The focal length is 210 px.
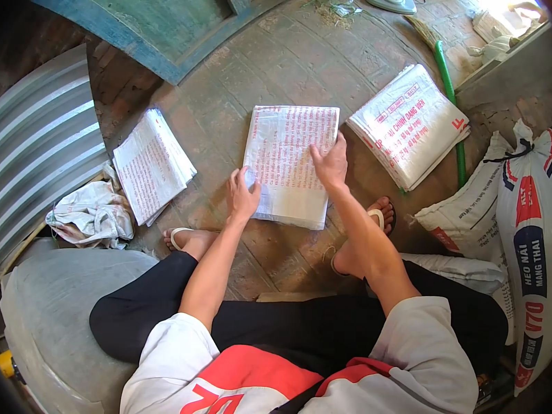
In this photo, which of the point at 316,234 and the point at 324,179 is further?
the point at 316,234

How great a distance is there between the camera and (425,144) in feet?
1.575

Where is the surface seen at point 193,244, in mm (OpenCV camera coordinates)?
(-231, 104, 552)

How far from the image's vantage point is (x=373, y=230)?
0.364 metres

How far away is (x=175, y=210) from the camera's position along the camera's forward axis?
69.3cm

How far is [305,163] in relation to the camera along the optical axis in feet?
1.872

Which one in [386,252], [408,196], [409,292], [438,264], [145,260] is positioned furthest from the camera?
[145,260]

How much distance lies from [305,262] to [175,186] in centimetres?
47.3

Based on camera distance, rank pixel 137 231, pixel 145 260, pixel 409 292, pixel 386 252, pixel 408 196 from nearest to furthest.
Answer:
pixel 409 292 < pixel 386 252 < pixel 408 196 < pixel 145 260 < pixel 137 231

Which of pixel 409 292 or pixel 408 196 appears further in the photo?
pixel 408 196

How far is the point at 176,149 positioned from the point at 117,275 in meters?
0.443

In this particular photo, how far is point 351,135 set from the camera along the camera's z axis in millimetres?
577

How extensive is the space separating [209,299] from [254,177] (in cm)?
37.5

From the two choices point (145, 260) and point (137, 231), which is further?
point (137, 231)

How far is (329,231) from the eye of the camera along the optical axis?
2.007 ft

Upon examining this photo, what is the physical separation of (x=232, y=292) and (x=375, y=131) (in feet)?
2.226

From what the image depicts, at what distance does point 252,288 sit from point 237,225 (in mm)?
273

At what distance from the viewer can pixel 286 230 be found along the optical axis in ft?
2.078

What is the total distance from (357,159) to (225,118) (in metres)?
0.439

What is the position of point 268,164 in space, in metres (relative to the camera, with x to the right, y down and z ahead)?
(-0.021, -0.121, 0.600)

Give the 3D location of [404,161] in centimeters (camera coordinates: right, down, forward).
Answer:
(35.1, -12.3, 49.3)

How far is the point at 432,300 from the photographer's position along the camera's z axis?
218 millimetres

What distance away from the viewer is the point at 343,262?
492 mm
